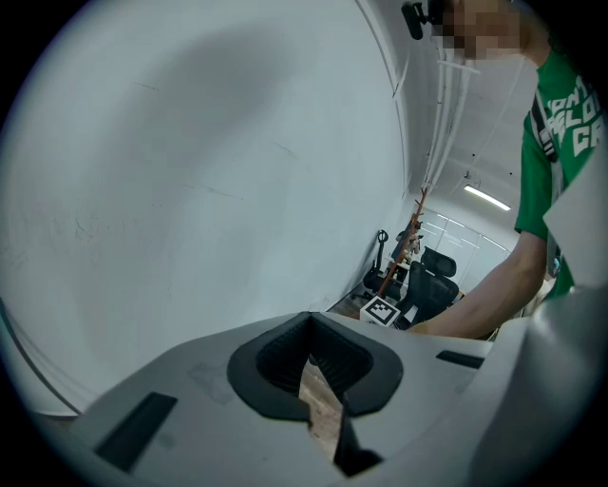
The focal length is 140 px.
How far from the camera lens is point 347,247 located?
111.7cm

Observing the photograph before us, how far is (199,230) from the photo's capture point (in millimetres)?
290

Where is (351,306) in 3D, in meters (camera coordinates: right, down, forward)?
(0.645, 0.915, 1.922)

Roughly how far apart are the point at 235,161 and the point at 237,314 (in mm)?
522

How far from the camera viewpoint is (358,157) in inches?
26.79

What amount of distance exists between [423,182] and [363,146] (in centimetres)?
332.3

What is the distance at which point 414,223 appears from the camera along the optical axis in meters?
1.239

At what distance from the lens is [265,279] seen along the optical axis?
1.763 ft

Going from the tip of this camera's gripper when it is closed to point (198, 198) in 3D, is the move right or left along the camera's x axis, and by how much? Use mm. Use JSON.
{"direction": "left", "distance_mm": 242}

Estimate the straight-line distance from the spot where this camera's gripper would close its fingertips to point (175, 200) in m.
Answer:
0.329

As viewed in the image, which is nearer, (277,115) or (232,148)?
(232,148)

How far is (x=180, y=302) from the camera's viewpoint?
0.305 metres

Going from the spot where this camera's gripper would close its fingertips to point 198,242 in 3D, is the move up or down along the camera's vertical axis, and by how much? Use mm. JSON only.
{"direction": "up", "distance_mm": 57}

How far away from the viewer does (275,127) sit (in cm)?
31.2

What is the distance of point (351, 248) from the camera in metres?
1.214

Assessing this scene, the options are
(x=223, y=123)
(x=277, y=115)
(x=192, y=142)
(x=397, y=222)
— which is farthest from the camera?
(x=397, y=222)

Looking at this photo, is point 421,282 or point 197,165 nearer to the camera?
point 197,165

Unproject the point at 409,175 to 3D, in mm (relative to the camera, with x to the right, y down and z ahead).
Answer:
(2144, -1408, 2430)

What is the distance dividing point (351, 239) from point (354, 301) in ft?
4.529

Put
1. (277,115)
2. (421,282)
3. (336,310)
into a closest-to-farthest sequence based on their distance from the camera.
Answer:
(277,115) → (421,282) → (336,310)

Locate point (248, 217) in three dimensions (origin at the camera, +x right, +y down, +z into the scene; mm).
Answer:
(-160, -72, 379)

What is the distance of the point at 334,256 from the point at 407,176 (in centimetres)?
242.7

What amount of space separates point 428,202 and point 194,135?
4782 mm

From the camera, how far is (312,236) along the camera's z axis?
66.0 centimetres

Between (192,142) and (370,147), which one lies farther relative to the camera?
(370,147)

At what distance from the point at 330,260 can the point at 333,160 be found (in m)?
0.614

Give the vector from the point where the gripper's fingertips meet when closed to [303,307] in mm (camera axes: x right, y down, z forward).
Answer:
(-28, 404, 859)
